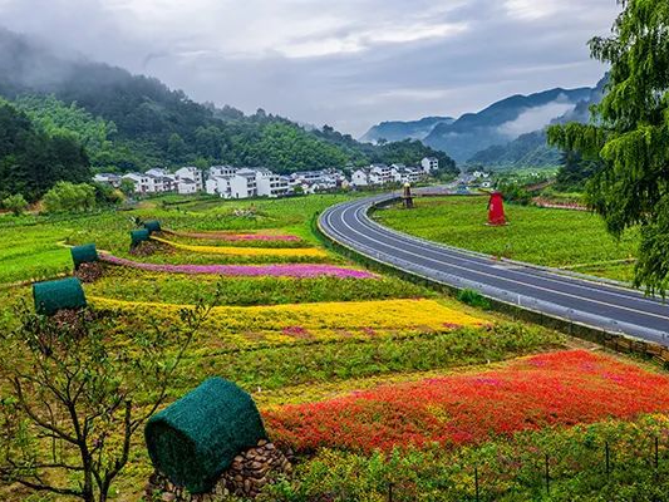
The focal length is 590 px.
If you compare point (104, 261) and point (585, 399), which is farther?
point (104, 261)

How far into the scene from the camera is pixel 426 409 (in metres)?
16.5

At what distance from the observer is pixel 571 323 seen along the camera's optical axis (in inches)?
1096

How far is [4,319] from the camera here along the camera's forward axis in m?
27.1

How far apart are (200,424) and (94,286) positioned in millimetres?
24099

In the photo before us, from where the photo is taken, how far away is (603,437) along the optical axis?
15295mm

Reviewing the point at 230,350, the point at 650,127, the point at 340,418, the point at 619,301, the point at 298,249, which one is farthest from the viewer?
the point at 298,249

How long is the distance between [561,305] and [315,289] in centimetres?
1397

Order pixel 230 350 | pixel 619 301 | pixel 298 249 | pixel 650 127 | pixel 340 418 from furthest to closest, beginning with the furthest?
pixel 298 249
pixel 619 301
pixel 230 350
pixel 340 418
pixel 650 127

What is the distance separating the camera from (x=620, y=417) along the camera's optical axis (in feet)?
56.0

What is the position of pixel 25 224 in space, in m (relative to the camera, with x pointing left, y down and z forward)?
(41.10, -3.59, 78.09)

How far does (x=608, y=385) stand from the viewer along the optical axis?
1975 centimetres

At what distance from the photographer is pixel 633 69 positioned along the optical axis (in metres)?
12.4

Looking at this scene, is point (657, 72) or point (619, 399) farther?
point (619, 399)

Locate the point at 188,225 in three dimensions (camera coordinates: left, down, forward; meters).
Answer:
(18.48, -3.26, 74.59)

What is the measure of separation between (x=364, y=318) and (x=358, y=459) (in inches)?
624

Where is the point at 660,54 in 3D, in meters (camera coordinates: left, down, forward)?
(-6.76, -4.07, 12.22)

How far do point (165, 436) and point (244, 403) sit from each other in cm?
186

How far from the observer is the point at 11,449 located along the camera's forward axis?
51.8 feet

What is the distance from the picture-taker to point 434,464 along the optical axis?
45.2 ft

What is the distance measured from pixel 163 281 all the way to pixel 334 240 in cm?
2651

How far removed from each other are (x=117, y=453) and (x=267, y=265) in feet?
93.2

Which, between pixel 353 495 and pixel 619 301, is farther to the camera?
pixel 619 301
